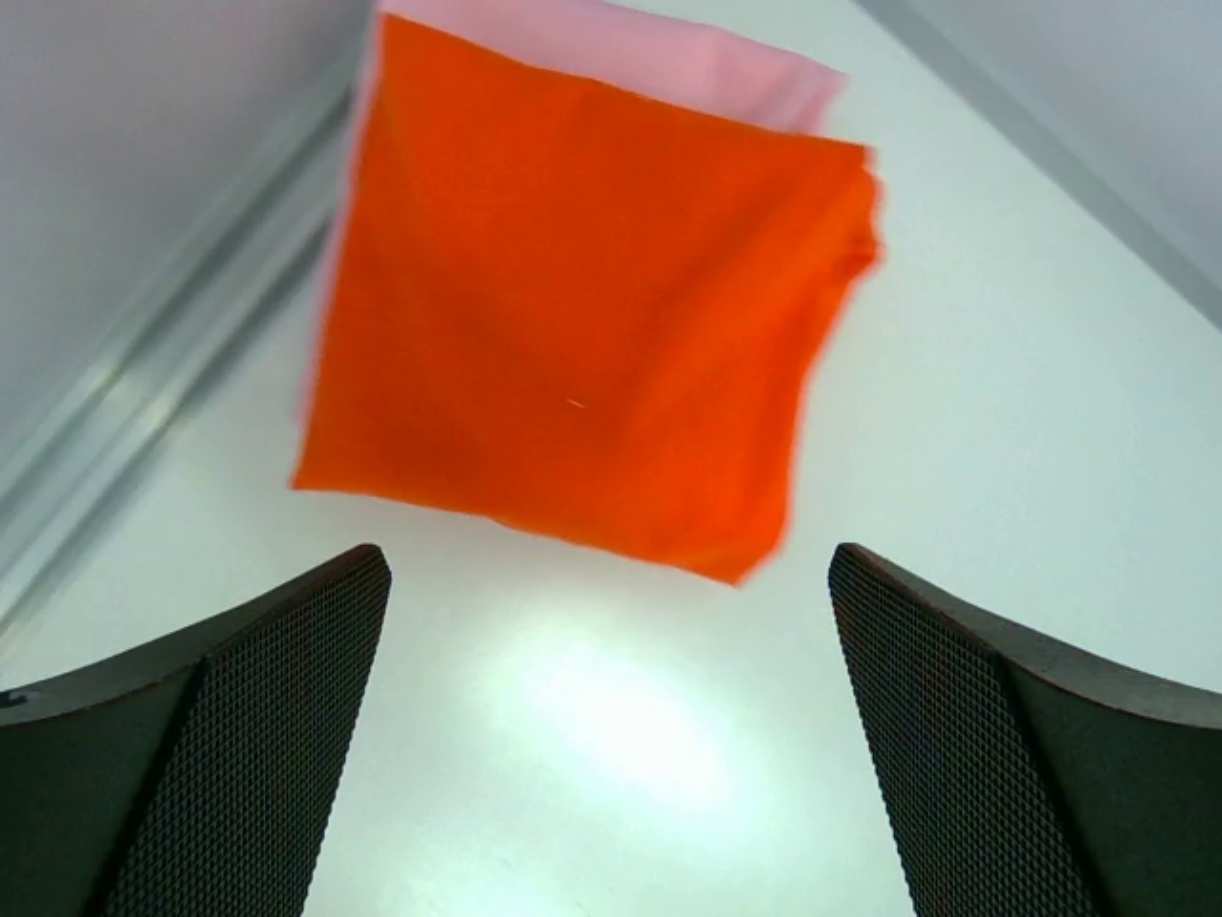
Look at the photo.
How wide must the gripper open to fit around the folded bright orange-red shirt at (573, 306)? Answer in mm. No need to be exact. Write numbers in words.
One hundred seventy-eight millimetres.
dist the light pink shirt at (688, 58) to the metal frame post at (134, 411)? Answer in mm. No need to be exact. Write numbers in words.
Two hundred eighty-four millimetres.
